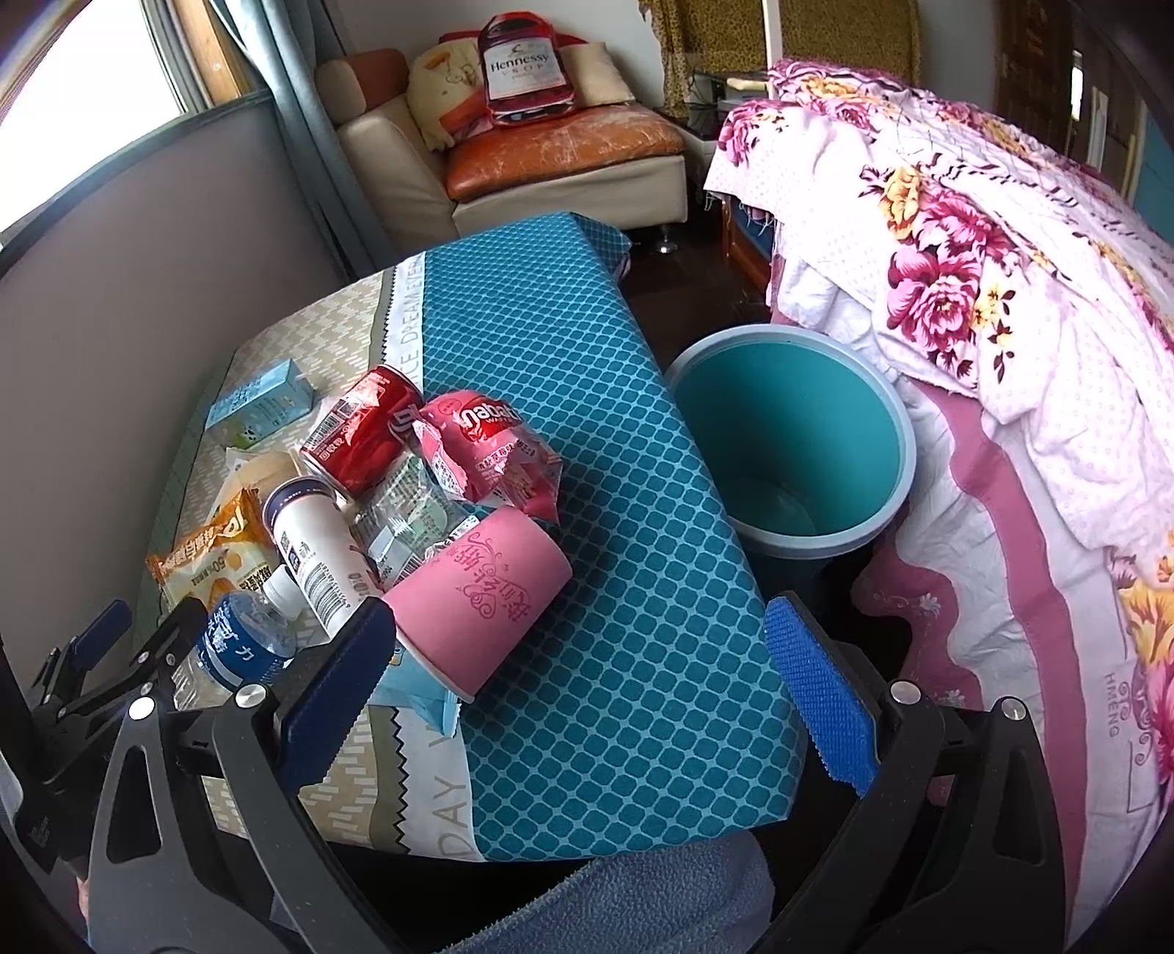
point-to-point distance the teal bin at (800, 432)–the pink cup at (470, 604): 435 mm
true width of the pink cup: 57 mm
camera-nearest of the teal bin and the orange cushion at (596, 137): The teal bin
measured depth of the floral blanket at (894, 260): 335 mm
